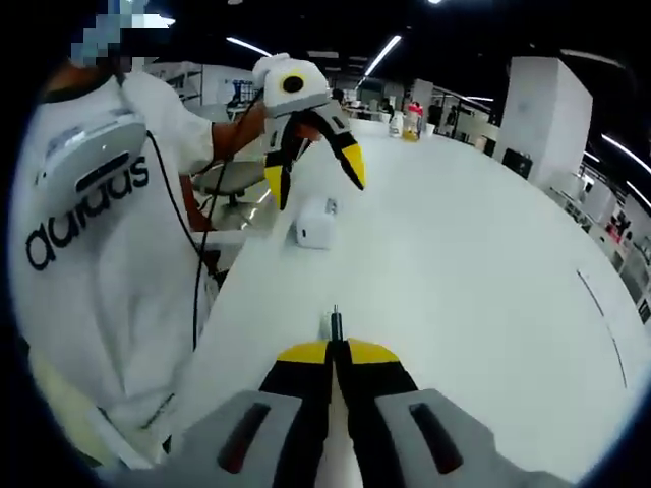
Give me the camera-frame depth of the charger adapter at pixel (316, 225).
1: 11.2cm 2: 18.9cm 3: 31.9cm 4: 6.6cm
2
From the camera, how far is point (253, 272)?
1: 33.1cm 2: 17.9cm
2
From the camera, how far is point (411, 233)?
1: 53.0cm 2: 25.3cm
2
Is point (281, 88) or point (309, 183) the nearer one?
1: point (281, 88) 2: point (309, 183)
1
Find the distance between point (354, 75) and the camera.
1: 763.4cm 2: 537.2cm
2
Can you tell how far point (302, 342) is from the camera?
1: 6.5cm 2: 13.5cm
2
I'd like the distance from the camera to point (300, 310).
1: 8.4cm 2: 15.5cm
2
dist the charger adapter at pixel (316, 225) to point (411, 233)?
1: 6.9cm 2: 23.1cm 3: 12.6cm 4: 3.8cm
3
